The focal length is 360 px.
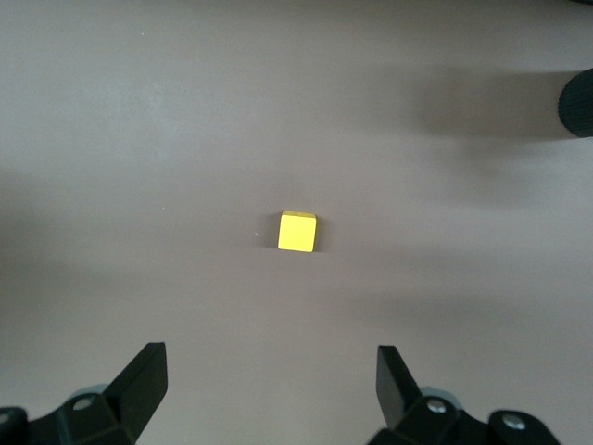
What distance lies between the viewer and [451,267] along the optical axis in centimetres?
56.6

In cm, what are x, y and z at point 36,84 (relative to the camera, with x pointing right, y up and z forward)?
(-39.3, 20.8, 53.2)

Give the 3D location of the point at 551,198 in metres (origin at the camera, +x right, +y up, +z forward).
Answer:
(0.390, 0.039, 0.548)

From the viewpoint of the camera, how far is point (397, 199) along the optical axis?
0.551m

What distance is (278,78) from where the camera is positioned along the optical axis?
0.527 m

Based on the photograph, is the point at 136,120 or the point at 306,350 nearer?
the point at 136,120

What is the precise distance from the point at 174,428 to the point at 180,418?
23mm

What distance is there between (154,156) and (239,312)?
11.00 inches

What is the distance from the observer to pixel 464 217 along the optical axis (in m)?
0.554

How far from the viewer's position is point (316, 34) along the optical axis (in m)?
0.517

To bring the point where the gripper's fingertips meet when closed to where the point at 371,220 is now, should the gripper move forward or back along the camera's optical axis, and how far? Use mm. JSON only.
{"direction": "forward", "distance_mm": 393}

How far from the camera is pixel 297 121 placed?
536mm

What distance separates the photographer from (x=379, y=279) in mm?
570

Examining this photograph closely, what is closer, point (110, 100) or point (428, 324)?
point (110, 100)

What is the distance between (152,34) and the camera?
51.9cm

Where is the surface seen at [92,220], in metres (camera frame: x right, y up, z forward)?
(-0.326, 0.006, 0.561)

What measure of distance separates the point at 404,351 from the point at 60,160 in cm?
62.4

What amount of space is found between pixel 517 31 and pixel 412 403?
59.2 cm

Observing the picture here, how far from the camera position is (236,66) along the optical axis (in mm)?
525

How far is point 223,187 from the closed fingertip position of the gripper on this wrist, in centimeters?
41.8

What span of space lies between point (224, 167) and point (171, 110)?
0.114m

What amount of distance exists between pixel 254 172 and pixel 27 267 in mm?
400

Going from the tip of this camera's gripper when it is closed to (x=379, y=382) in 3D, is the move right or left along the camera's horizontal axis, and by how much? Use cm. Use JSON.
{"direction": "right", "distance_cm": 4.3}

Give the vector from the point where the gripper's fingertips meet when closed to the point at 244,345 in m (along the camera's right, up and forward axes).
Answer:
(-0.079, -0.140, 0.426)
